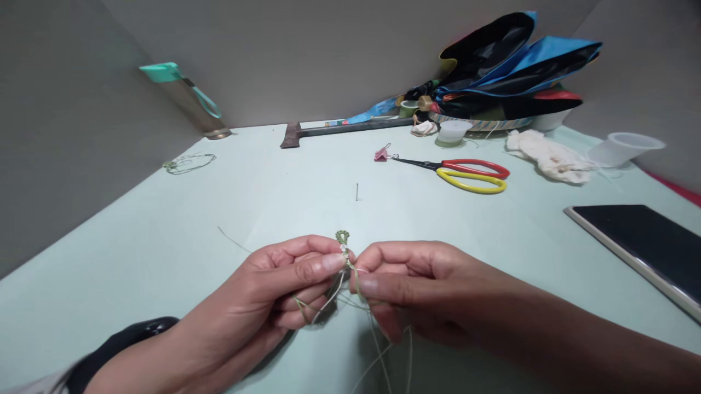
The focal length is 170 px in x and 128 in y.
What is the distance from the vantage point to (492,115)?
1.018 feet

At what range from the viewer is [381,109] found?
1.328 ft

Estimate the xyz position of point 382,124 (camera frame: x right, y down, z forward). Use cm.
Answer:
(9.1, -21.6, 39.0)

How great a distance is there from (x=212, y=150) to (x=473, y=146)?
1.750ft

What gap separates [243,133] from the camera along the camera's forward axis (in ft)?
1.491

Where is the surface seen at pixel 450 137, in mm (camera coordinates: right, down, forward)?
(189, -137, 300)

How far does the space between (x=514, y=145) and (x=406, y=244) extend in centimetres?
32.6

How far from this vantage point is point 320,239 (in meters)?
0.140

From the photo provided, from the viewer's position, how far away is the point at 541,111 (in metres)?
0.288

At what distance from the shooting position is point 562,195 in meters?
0.218

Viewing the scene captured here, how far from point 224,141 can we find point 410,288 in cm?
52.4

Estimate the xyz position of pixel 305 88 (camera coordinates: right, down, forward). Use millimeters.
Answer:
(-136, -533, 638)

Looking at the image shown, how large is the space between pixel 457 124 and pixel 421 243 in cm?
30.1

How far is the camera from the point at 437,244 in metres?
0.121

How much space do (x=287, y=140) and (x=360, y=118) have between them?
0.639ft

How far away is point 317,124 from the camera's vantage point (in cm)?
45.0

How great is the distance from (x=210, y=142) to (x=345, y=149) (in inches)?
13.75

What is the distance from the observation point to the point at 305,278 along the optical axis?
11.1 cm
